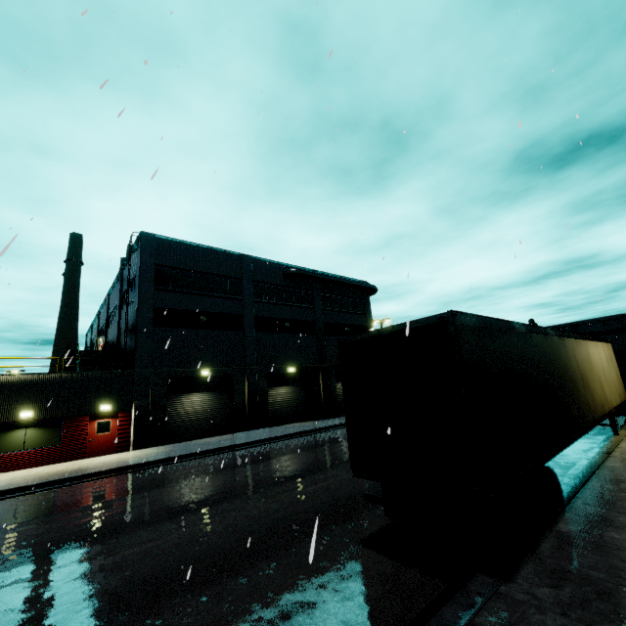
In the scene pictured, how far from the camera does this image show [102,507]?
980cm

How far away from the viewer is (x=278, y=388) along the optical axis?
90.5 ft

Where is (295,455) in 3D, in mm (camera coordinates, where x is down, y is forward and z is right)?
(6813, 14984, -819)

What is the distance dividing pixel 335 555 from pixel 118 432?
60.8ft

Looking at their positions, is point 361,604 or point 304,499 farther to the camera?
point 304,499

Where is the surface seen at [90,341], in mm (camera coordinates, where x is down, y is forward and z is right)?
(4218, 45750, -32525)

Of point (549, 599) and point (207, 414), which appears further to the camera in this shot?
point (207, 414)

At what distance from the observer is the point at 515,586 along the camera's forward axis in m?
4.11

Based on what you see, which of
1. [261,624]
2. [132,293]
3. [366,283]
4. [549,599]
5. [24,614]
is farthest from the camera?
[366,283]

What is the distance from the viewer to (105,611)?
4766 mm

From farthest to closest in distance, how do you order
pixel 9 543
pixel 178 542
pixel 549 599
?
pixel 9 543 > pixel 178 542 > pixel 549 599

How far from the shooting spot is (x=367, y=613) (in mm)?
4234

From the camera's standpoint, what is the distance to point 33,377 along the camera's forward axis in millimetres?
17406

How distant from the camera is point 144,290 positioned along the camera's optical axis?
21.9 m

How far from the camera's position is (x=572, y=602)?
3.75 meters

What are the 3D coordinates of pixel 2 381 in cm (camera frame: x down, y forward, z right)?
(366, 1659, -1646)

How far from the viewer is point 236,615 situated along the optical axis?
14.5 ft

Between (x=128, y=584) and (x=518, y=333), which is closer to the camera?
(x=128, y=584)

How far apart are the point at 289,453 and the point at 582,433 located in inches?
462

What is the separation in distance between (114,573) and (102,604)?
993 mm

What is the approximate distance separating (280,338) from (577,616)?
1014 inches

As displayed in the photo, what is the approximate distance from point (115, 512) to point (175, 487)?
225cm

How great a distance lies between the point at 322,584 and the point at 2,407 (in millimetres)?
19969
